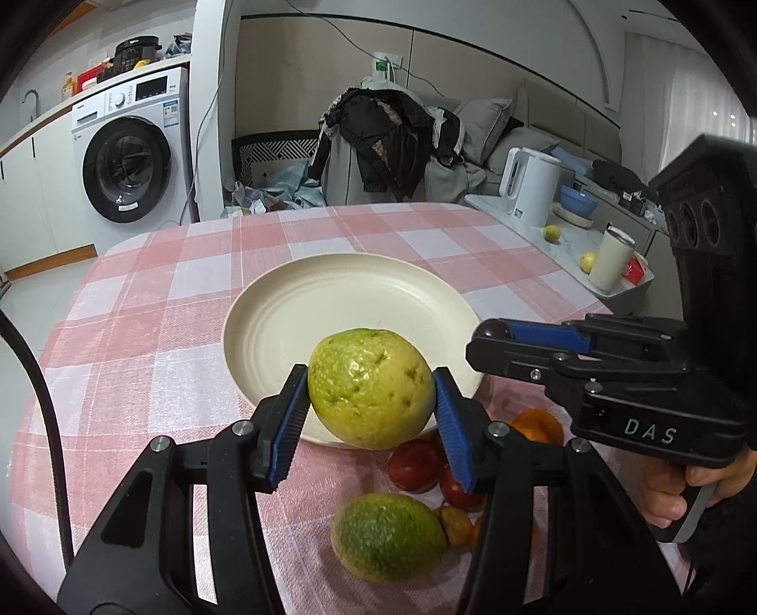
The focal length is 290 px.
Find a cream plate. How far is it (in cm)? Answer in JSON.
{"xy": [306, 300], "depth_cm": 25.6}
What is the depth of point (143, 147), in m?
0.870
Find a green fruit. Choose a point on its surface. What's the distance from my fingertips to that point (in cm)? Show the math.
Where the fingertips would meet: pixel (370, 371), depth: about 13.1 cm
Green fruit: pixel (372, 391), depth: about 9.1 cm
Forward = object depth - fingertip depth = 9.1 - 13.1 = -4.0 cm
Right of the fingertips: about 0.1 cm
Down from the fingertips: about -0.3 cm
Total distance = sqrt(forward^2 + right^2 + down^2) = sqrt((-4.0)^2 + 0.1^2 + (-0.3)^2) = 4.0 cm
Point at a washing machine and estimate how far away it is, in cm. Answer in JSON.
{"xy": [135, 199], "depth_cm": 88.2}
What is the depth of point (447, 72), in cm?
143.3
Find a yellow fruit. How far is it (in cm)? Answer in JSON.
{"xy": [587, 259], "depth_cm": 55.4}
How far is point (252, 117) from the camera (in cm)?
133.9
